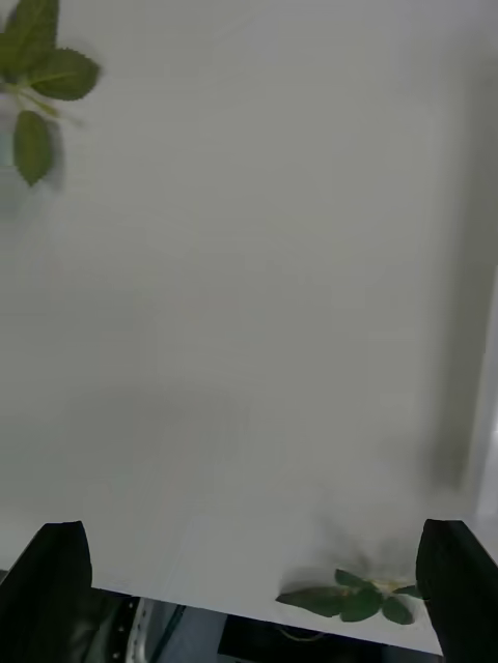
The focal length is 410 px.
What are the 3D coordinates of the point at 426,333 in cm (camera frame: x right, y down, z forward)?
(12.1, 0.0, 26.8)

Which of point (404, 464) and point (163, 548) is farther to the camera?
point (163, 548)

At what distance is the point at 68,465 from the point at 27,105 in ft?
1.03

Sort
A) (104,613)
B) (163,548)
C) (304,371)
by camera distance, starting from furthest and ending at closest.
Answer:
1. (104,613)
2. (163,548)
3. (304,371)

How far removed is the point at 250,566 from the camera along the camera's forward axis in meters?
0.39

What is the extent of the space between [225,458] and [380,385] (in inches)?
5.70

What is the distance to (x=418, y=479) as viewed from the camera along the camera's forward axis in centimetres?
31.2

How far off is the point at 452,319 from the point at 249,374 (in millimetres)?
145

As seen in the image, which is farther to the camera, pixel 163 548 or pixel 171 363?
pixel 163 548

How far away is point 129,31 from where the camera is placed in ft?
0.79

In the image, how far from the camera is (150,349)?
32.3cm

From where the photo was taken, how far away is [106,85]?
0.25 meters

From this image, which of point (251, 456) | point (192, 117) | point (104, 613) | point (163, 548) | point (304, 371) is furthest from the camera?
point (104, 613)

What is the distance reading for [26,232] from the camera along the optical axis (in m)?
0.31

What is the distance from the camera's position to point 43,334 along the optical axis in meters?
0.34

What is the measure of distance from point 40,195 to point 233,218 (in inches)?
5.73

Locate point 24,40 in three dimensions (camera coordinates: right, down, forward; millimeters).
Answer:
(-137, -183, 252)

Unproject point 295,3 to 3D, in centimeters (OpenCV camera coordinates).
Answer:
(2.8, -17.7, 21.6)

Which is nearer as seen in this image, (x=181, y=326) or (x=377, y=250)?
(x=377, y=250)

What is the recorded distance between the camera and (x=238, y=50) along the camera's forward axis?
0.756ft

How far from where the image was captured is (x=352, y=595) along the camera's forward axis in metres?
0.37

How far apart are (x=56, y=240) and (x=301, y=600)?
39.4cm

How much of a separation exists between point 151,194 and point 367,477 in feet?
0.88
